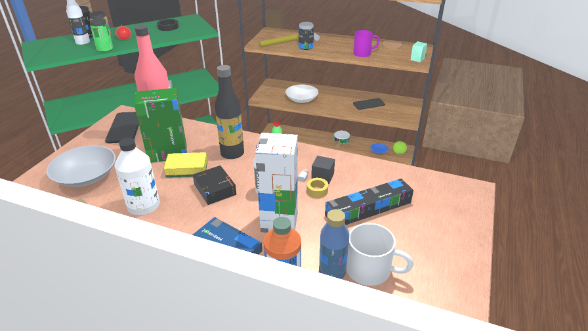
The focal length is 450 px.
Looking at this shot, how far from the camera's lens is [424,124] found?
102.73 inches

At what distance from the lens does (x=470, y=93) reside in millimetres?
2327

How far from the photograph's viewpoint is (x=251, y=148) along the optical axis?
3.834ft

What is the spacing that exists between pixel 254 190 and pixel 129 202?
268 millimetres

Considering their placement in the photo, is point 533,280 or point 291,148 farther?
point 533,280

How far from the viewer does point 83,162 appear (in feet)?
3.631

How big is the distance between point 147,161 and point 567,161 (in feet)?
7.201

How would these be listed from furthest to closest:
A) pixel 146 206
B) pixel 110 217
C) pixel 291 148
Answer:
pixel 146 206
pixel 291 148
pixel 110 217

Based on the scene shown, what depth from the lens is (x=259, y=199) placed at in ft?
2.854

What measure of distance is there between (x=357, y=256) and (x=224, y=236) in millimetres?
263

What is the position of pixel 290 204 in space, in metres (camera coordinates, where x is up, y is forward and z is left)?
(-0.075, 0.870, 0.007)

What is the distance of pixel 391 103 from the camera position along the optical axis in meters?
2.204

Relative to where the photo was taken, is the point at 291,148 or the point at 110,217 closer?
the point at 110,217

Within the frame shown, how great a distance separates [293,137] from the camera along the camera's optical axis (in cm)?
84.2

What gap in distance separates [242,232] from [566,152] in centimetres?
214.7

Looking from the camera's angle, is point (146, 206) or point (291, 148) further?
point (146, 206)

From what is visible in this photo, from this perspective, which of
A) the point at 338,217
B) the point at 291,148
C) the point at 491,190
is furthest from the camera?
the point at 491,190

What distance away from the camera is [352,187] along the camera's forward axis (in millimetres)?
1038

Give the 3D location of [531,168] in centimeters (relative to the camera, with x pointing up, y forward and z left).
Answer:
(-1.5, 226.6, -119.0)

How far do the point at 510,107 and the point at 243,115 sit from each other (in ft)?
4.752

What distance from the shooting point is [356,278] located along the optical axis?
32.07 inches

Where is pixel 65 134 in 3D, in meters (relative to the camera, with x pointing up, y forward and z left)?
(0.175, 2.541, 1.280)

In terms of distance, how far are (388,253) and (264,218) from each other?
0.841 ft
